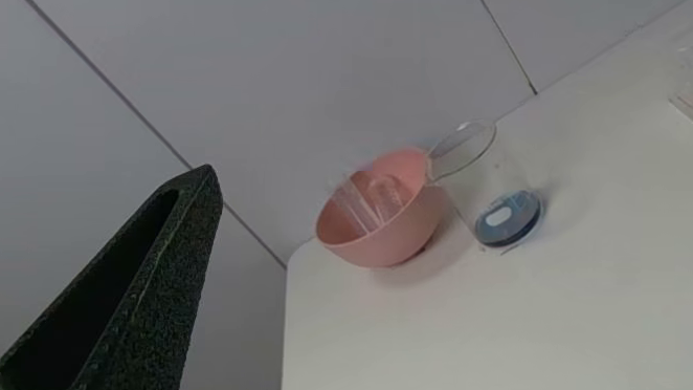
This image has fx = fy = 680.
Query: If you measured from the camera, would pixel (469, 157) or pixel (35, 294) be closer?
Result: pixel (469, 157)
Query: If you measured from the camera, would pixel (198, 351) or pixel (64, 362) be closer?
Result: pixel (64, 362)
Query: If you measured from the camera, would pixel (336, 315) or pixel (288, 176) be closer?
Result: pixel (336, 315)
Query: Need depth of pixel (143, 284) from the camera. Report lengths in inches. Leave out the unit.
Result: 3.7
